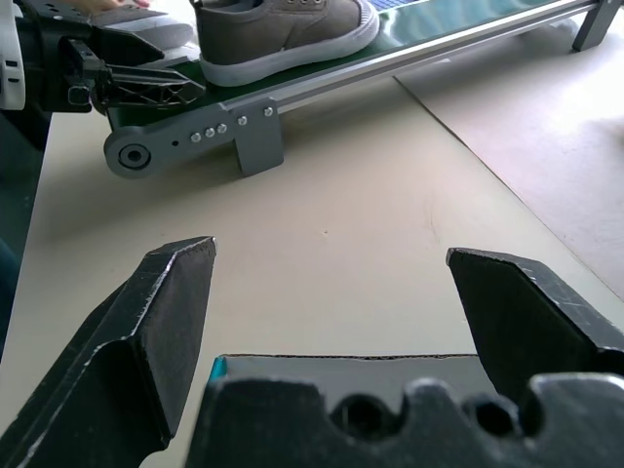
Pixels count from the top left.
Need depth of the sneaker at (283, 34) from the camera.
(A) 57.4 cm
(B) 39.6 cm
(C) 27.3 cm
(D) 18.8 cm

(C) 27.3 cm

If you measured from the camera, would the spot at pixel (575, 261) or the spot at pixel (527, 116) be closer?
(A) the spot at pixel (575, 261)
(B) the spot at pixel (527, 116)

(A) the spot at pixel (575, 261)

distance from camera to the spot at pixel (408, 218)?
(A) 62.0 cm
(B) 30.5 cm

(B) 30.5 cm

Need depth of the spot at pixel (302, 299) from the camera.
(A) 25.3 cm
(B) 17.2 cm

(A) 25.3 cm

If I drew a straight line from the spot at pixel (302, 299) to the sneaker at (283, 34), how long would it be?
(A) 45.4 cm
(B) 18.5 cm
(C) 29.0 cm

(B) 18.5 cm

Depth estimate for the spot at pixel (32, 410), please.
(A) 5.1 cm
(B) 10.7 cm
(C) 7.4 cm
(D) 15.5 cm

(A) 5.1 cm

